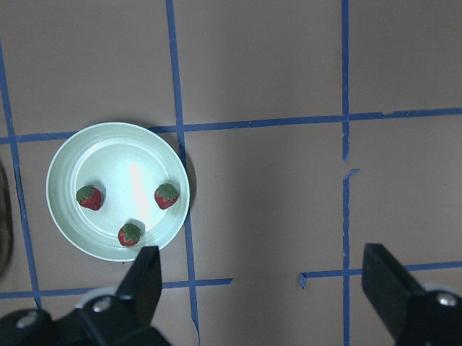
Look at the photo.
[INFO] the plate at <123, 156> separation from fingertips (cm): 37
